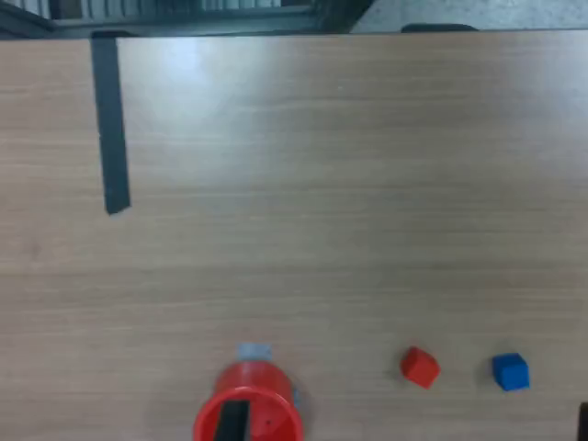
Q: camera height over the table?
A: roughly 20.7 inches
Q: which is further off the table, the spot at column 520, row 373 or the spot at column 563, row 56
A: the spot at column 520, row 373
